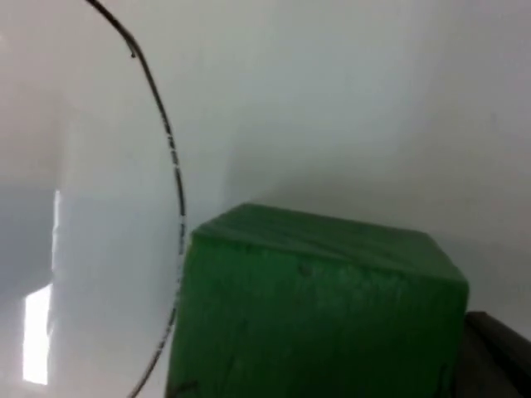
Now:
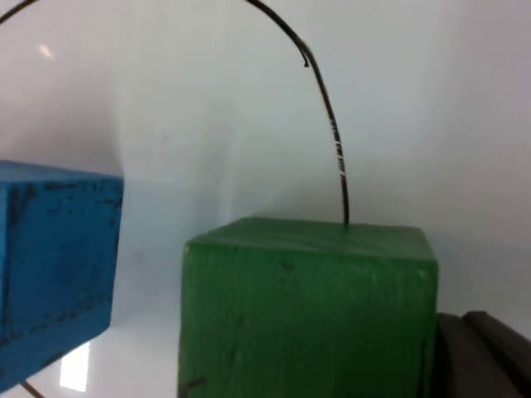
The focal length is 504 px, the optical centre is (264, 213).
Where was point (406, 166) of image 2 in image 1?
[235, 158]
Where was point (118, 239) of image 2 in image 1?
out of view
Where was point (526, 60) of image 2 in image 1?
[342, 50]
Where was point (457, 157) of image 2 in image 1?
[282, 148]
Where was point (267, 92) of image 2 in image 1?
[97, 84]
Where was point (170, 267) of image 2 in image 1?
[13, 267]
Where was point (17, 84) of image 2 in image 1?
out of view
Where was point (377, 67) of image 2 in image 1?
[203, 58]
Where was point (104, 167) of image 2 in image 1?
out of view
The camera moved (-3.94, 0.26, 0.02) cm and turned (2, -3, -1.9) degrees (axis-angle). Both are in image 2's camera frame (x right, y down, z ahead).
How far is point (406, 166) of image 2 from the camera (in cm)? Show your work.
Same point in image 1: (235, 158)
Lens distortion: small
With the camera's turn undone = (235, 158) rotated by (-2, 3, 1.9) degrees = (263, 175)
Shift in x = 263 - 406 = -143 px
Pixels from centre = 263 - 264 = -1 px
Depth = (focal length * move right - pixels from centre * move ahead) / shift = (504 * (-3.94) - (-1) * 0.02) / (-143) = (-1985.76 - (-0.02)) / (-143) = -1985.74 / (-143) = 13.9 cm
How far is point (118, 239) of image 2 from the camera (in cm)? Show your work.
Same point in image 1: out of view, so can't triangulate
Depth by eye ~ 16.1 cm
